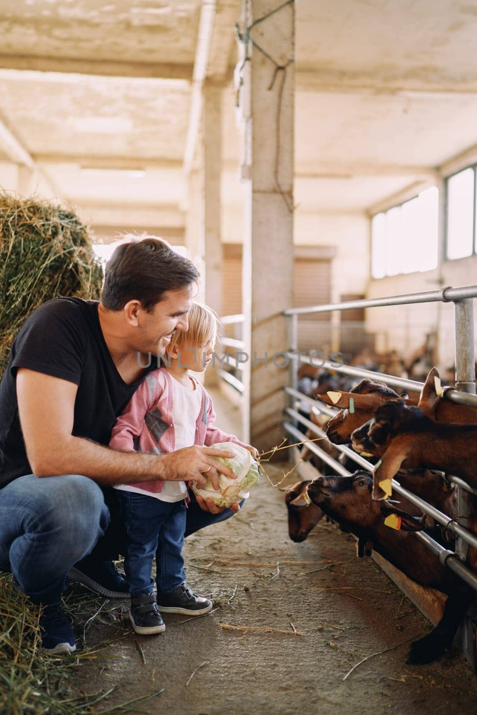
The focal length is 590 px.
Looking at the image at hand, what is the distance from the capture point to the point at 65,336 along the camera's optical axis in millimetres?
1896

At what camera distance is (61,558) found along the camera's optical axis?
1.76 m

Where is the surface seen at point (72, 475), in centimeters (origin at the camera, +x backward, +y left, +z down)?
(-182, 52, 37)

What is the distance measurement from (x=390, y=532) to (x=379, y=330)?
15312 mm

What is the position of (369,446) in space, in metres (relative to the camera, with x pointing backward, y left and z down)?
(-1.81, -0.40, 0.27)

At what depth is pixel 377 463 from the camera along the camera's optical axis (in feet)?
5.58

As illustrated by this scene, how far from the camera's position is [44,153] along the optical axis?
1345 centimetres

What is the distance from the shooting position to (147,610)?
6.72 ft

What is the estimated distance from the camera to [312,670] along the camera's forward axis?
1.84 metres

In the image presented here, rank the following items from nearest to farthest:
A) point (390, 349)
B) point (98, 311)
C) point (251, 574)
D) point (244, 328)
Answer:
point (98, 311)
point (251, 574)
point (244, 328)
point (390, 349)

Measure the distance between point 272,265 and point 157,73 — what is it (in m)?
5.53

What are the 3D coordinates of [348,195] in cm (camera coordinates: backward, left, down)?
(-1658, -310, -458)

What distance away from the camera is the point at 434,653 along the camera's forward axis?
1.86 m

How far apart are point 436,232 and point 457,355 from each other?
42.2ft

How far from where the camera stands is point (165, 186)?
15898 mm

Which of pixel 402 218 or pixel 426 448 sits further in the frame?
pixel 402 218

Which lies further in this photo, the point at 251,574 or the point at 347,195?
the point at 347,195

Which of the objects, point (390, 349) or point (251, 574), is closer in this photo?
point (251, 574)

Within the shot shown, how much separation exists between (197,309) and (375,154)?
483 inches

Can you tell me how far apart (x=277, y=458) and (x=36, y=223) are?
2.74m

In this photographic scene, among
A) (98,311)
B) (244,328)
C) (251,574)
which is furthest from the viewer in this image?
(244,328)

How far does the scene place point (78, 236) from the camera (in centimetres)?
291

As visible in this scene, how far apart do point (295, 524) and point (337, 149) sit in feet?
38.1
